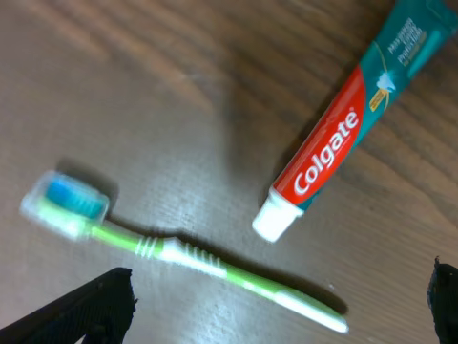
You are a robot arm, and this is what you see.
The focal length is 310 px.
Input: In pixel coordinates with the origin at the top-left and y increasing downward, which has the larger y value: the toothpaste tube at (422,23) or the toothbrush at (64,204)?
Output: the toothbrush
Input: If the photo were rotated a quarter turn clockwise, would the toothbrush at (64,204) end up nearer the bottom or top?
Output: top
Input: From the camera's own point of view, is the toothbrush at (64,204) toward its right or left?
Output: left
